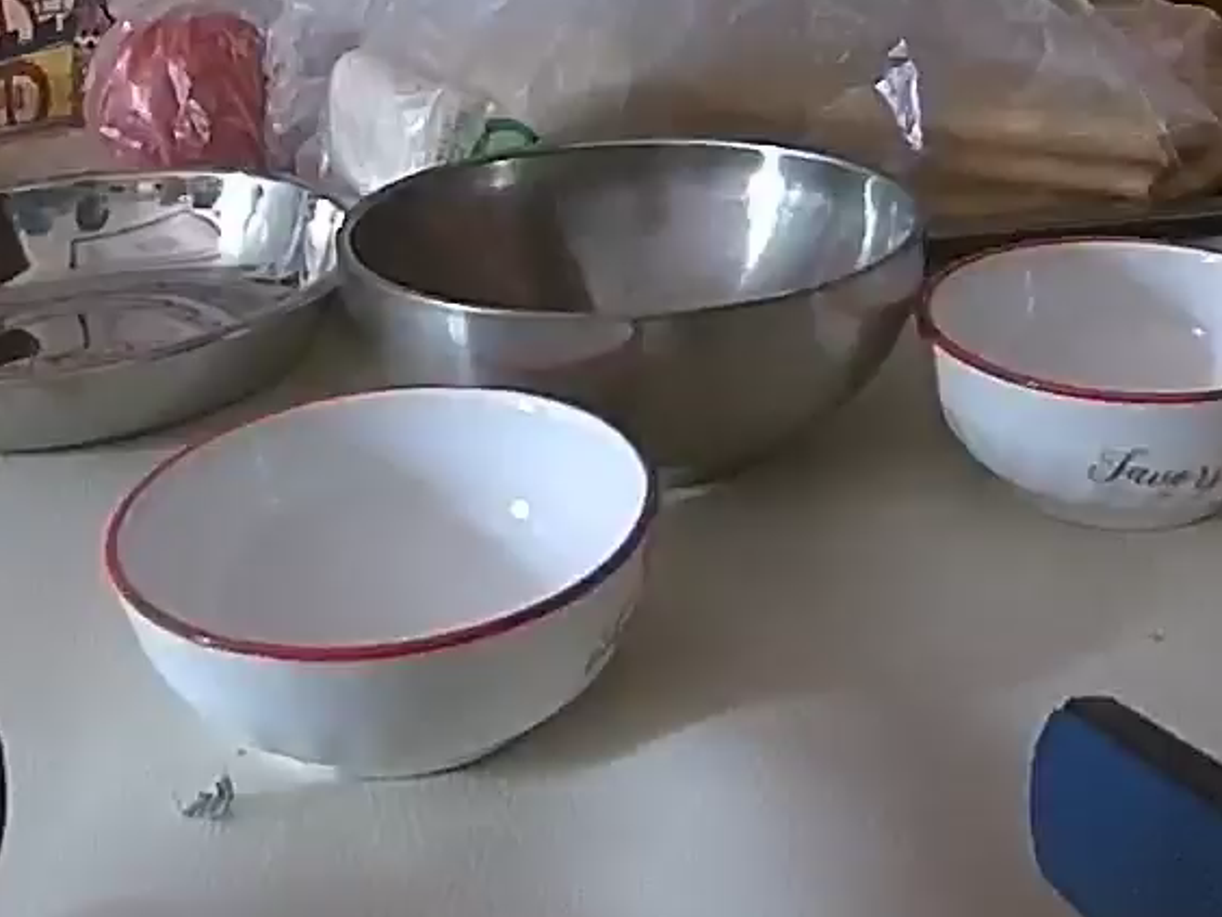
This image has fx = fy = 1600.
Query: Find the true width of the small white bowl seen at (384, 579).
[1] 8.4 cm
[2] 4.7 cm
Result: [1] 8.4 cm
Query: I'd like the distance from the camera to the small white bowl seen at (384, 579).
[1] 89.4 cm
[2] 27.8 cm
[3] 49.9 cm
Result: [2] 27.8 cm
Query: I'm wondering how far the steel bowl seen at (612, 326) is from the small white bowl seen at (384, 579).
[1] 6.3 cm
[2] 3.2 cm
Result: [1] 6.3 cm
Query: Tell me the distance from the camera to the steel bowl seen at (612, 326).
[1] 18.5 cm
[2] 11.6 cm
[3] 29.6 cm
Result: [3] 29.6 cm
